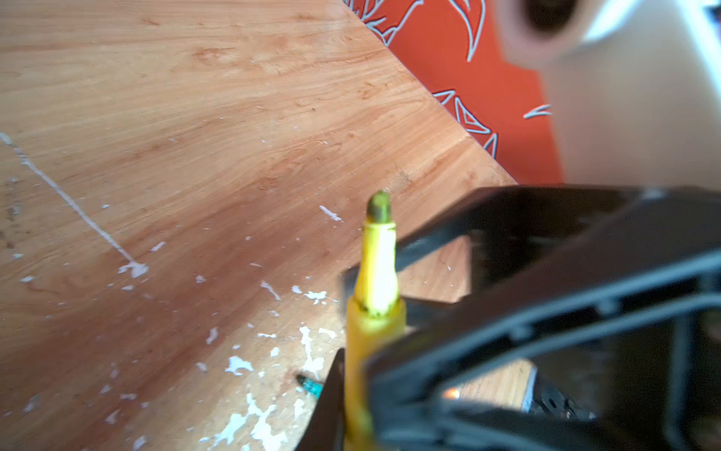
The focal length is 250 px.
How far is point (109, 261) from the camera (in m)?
0.195
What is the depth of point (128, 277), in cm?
19.6
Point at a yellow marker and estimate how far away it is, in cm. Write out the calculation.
Location: (376, 306)
Edge pixels: (347, 320), (405, 322)
Size in pixels = sqrt((405 - 347)**2 + (322 - 320)**2) = 58 px
Physical size ~ 1.4 cm
Depth = focal length * physical size / size in pixels = 250 * 1.4 / 58 = 6.0 cm
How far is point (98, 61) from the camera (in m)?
0.267
